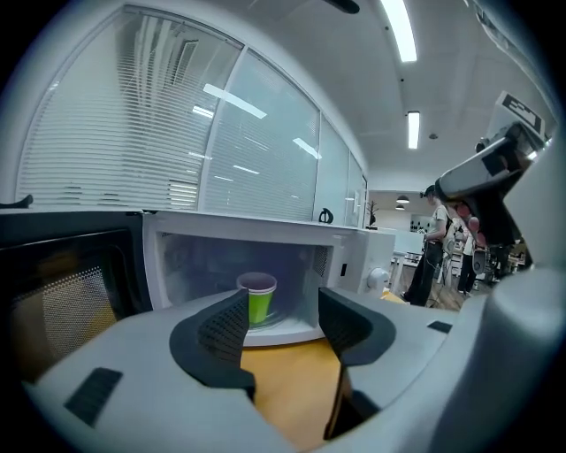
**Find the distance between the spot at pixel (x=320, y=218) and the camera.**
About 153.9cm from the camera.

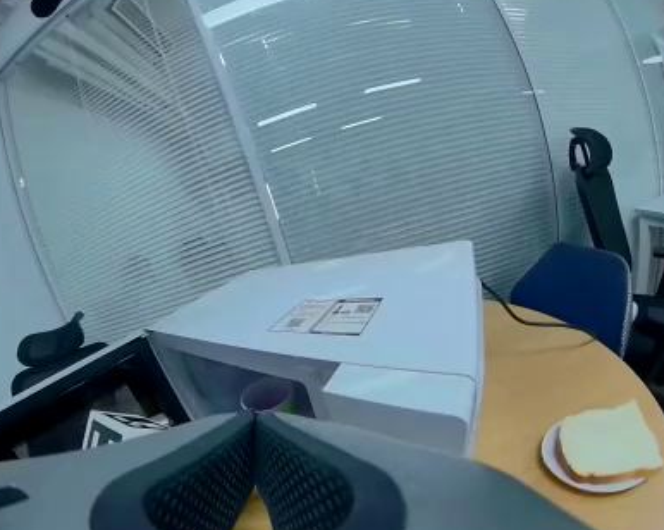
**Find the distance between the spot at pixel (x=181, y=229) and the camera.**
About 83.1cm from the camera.

